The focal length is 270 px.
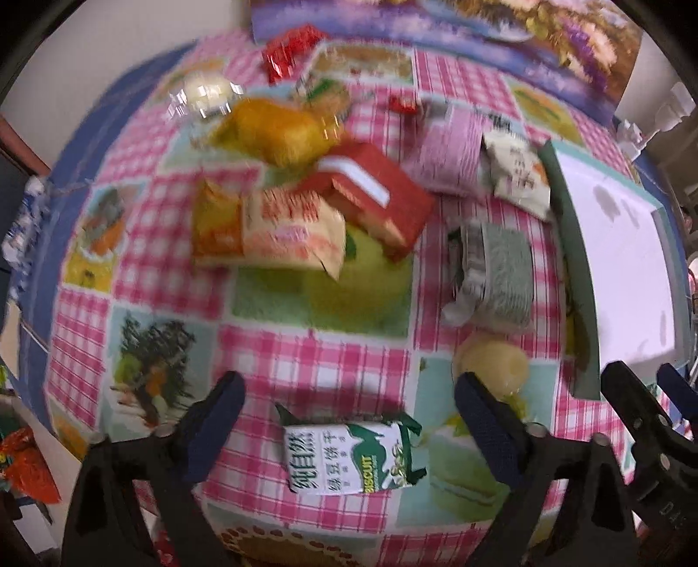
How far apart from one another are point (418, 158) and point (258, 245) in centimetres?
11.0

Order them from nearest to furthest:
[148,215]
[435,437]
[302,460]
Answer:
1. [302,460]
2. [435,437]
3. [148,215]

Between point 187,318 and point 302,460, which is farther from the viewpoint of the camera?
point 187,318

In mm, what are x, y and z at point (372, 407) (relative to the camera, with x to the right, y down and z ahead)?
(14, 60, 141)

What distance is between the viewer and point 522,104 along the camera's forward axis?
0.656 ft

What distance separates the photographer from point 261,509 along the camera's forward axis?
0.401 feet

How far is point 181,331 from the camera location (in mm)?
147

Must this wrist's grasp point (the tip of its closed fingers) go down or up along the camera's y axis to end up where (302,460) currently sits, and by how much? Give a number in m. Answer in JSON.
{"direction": "down", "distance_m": 0.041}

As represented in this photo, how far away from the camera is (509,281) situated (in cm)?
12.9

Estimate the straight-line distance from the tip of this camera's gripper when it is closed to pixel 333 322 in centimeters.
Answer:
3.0

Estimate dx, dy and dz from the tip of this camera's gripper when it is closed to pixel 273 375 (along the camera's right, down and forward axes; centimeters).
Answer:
(-4.2, 0.8, 1.3)

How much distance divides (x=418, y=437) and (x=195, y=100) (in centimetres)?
31.8

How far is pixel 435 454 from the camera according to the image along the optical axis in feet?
0.44

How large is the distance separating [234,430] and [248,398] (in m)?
0.02

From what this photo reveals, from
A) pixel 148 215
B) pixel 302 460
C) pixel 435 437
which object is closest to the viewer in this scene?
pixel 302 460

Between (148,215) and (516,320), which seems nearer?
(516,320)

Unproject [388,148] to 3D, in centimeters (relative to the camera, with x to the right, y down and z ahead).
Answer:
(3.1, -11.3, 17.5)

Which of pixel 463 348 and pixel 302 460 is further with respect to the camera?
pixel 463 348

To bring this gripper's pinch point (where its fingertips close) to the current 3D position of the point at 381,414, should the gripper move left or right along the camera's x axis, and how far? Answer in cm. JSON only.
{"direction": "right", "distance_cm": 1.9}

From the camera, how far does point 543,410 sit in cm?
13.9

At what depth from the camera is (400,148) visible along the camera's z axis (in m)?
0.18

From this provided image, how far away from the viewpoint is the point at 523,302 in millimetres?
126

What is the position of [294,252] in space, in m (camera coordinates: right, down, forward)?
(-0.026, -0.023, 0.127)

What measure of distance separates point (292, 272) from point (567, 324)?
0.20 metres

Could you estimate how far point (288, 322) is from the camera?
150 mm

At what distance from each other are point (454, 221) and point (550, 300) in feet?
0.30

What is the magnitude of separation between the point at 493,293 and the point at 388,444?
0.09m
